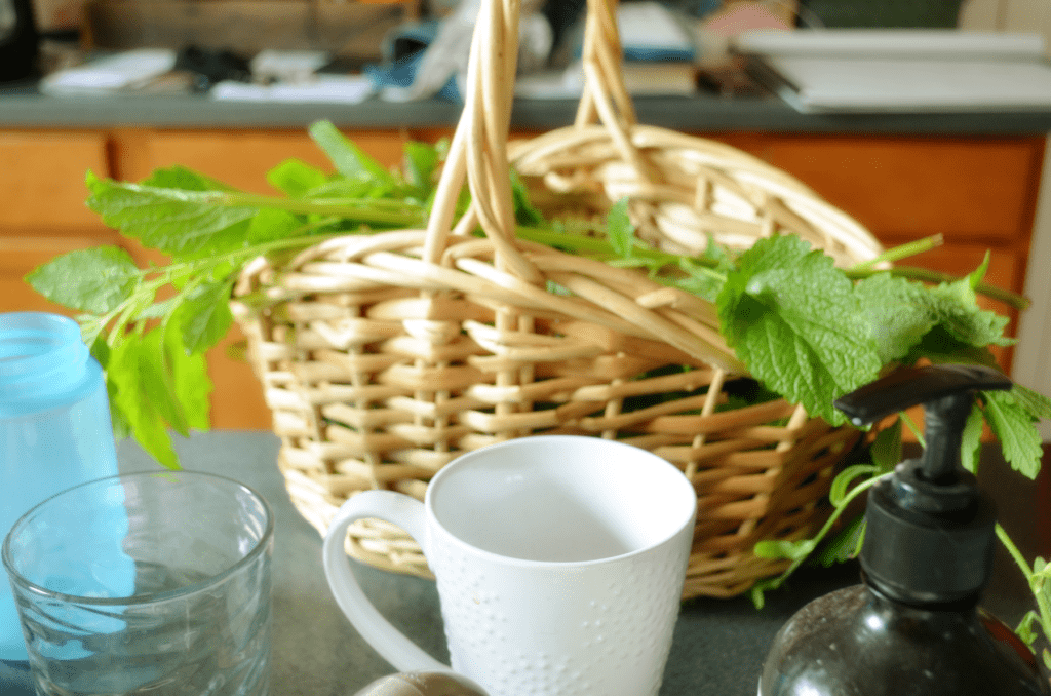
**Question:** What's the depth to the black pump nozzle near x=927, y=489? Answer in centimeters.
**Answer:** Roughly 40.0 cm

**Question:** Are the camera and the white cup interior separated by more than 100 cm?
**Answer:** No

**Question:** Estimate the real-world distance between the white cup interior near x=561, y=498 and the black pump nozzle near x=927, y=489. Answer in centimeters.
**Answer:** Roughly 12.8 cm

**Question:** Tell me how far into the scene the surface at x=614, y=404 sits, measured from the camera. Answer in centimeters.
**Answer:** Roughly 48.4 cm

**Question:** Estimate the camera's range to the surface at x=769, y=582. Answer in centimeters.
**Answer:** Roughly 49.8 cm

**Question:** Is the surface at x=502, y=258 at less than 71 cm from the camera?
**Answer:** Yes

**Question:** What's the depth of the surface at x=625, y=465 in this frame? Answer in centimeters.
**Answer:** Roughly 47.3 cm

